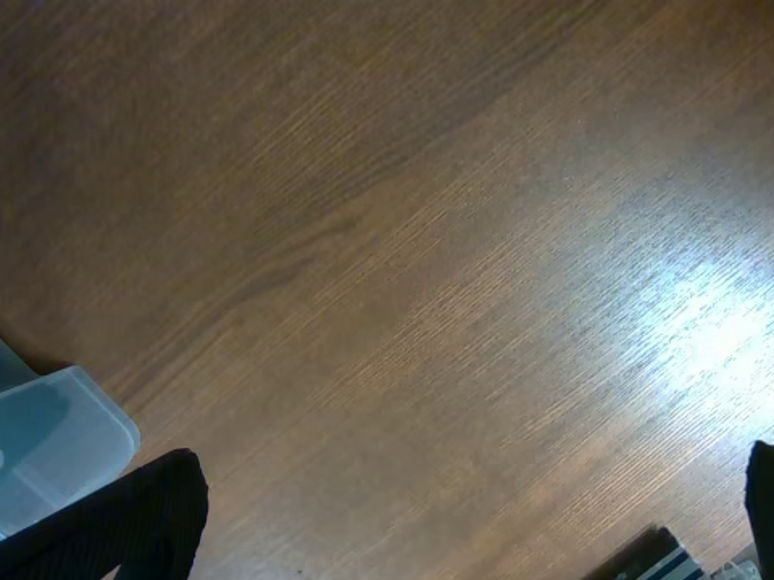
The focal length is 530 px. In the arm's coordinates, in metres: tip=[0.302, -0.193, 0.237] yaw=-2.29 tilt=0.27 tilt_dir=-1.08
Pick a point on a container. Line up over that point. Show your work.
Container: at (24, 435)
Spot straight below the gripper: (420, 273)
Error right in the image ~ -0.224 m
Error up in the image ~ -0.083 m
Image right, in the arm's axes = (cos(yaw), sin(yaw)) = (cos(-2.29), sin(-2.29)) = (-0.659, -0.752)
Image up, in the arm's axes = (-sin(yaw), cos(yaw)) = (0.752, -0.659)
Move = error right * image right + error up * image up = -0.224 * (-0.659, -0.752) + (-0.083) * (0.752, -0.659) = (0.085, 0.223) m
Target = tip + move = (0.302, -0.193) + (0.085, 0.223) = (0.387, 0.030) m
Length of the move = sqrt(0.085**2 + 0.223**2) = 0.239 m
Lined up to begin with (within 0.02 m)? 0.239 >= 0.02, so no
